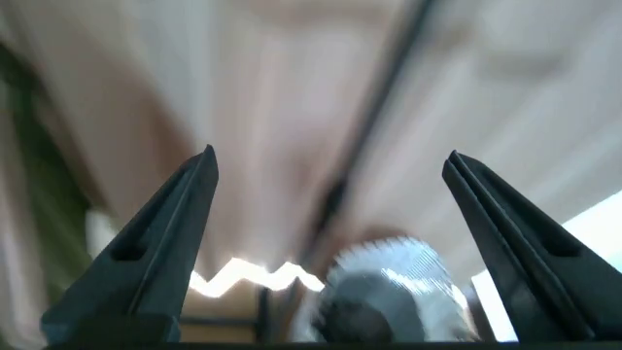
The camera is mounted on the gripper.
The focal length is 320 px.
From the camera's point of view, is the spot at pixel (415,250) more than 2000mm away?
No
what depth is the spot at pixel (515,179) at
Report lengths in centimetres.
69.9cm
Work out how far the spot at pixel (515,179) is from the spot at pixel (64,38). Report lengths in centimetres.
85.0cm
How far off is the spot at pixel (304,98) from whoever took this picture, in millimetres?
509mm
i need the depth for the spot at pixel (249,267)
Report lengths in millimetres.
997mm
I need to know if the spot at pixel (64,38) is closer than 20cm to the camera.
No
